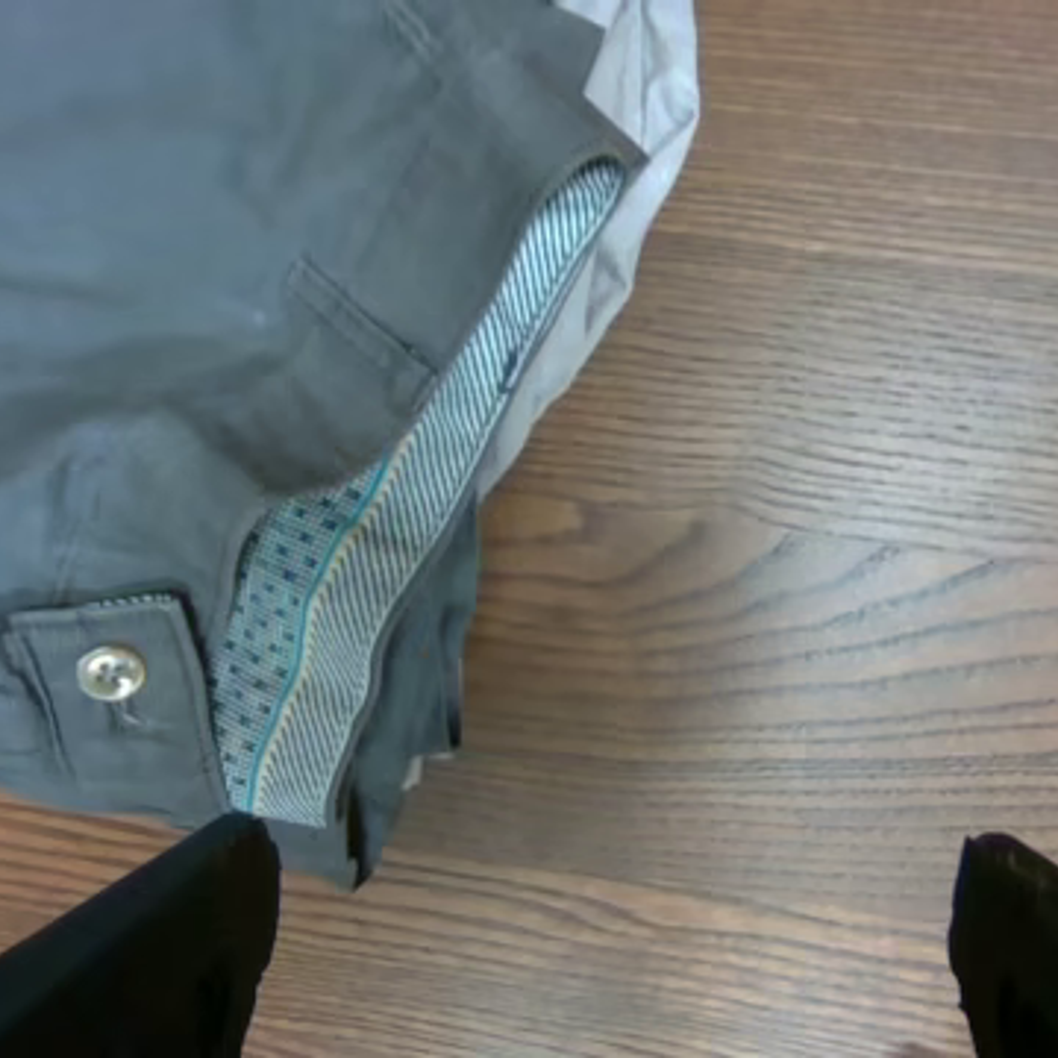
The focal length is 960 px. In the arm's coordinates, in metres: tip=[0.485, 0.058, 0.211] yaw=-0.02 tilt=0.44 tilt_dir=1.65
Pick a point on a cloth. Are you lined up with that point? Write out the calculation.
Cloth: at (98, 298)
Going straight down, the gripper lands at: (648, 623)
Gap right in the image ≈ -0.136 m
Gap up in the image ≈ 0.087 m
Image right, in the arm's axes = (cos(yaw), sin(yaw)) = (cos(-0.02), sin(-0.02)) = (1.000, -0.020)
Image up, in the arm's axes = (-sin(yaw), cos(yaw)) = (0.020, 1.000)
Move = gap right × image right + gap up × image up = -0.136 × (1.000, -0.020) + 0.087 × (0.020, 1.000) = (-0.134, 0.090) m
New position = tip + move = (0.485, 0.058) + (-0.134, 0.090) = (0.351, 0.148) m
Length of the move = √((-0.134)² + 0.090²) = 0.161 m
Lined up (within 0.02 m)? 0.161 ≥ 0.02, so no
